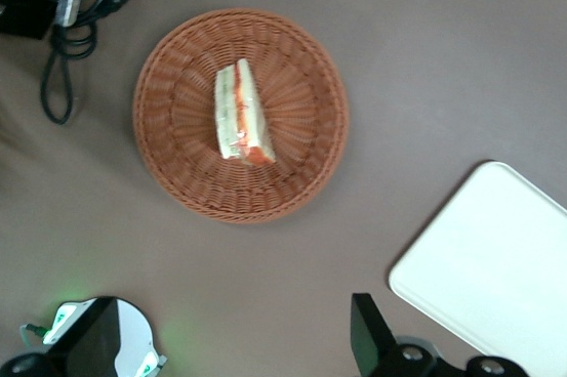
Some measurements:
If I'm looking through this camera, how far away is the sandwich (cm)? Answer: 49.7
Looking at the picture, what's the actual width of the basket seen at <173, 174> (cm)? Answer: 29.2
